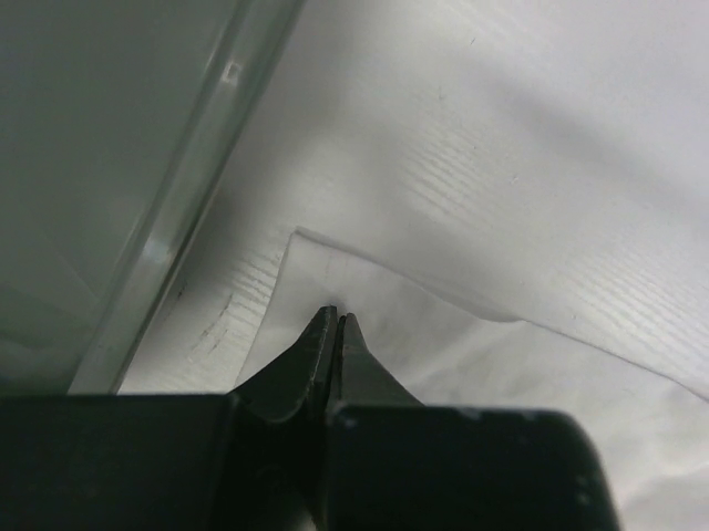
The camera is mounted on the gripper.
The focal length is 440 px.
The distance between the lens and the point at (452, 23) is 129 mm.
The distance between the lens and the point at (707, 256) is 145 mm.
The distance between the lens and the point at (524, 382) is 160 mm.
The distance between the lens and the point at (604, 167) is 138 mm.
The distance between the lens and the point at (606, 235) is 144 mm.
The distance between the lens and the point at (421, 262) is 149 mm.
